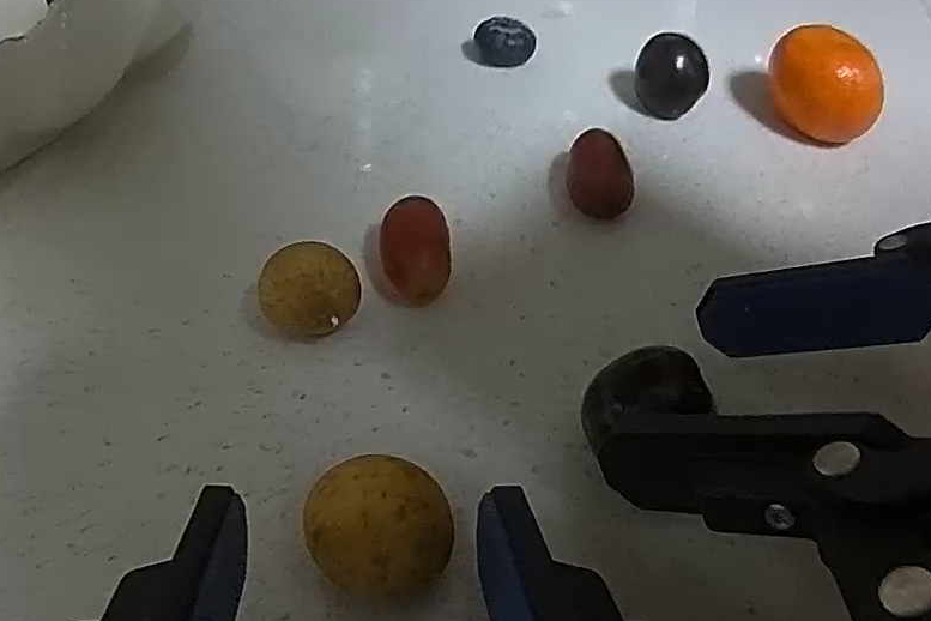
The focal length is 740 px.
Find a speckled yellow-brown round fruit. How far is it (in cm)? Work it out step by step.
Pixel: (374, 511)
Edges: (302, 527), (453, 527)
Apparent size = 453 − 302 = 151 px
Physical size ≈ 2.6 cm
Distance = focal length × physical size ÷ apparent size = 740 × 2.6 ÷ 151 = 12.7 cm
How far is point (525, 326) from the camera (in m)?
0.176
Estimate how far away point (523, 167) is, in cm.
21.6
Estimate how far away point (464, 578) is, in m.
0.135
